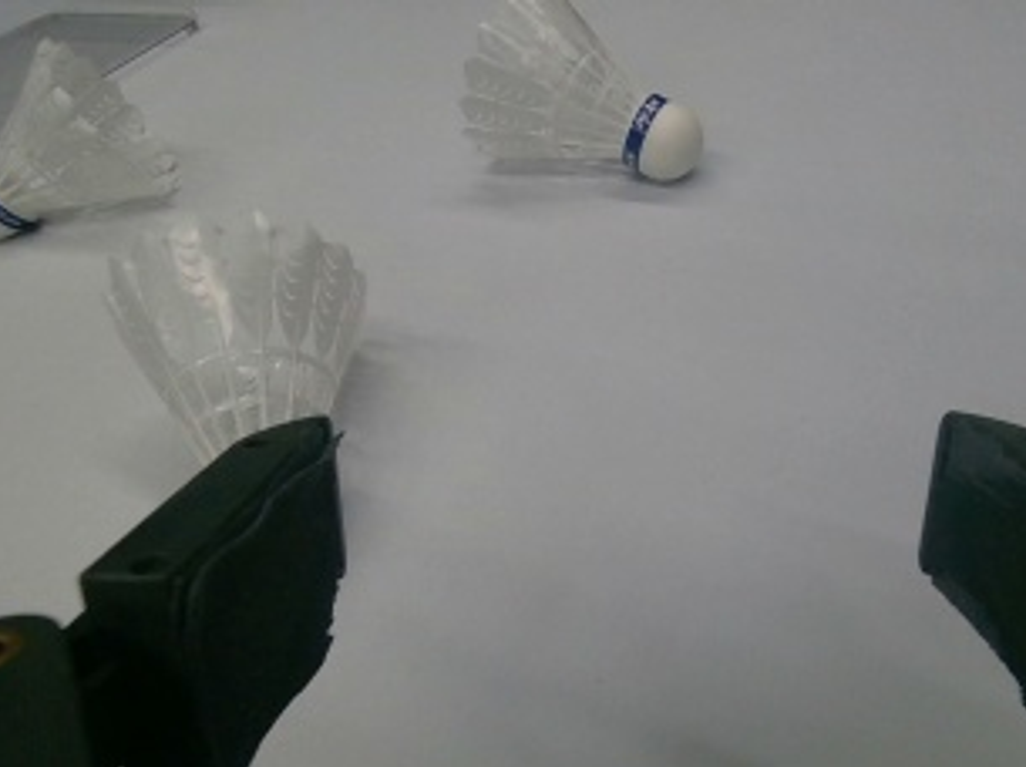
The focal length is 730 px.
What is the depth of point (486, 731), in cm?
14.0
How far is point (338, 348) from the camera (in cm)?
18.8
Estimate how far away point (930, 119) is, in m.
0.267
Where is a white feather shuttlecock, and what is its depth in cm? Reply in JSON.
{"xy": [553, 105], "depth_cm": 24.8}
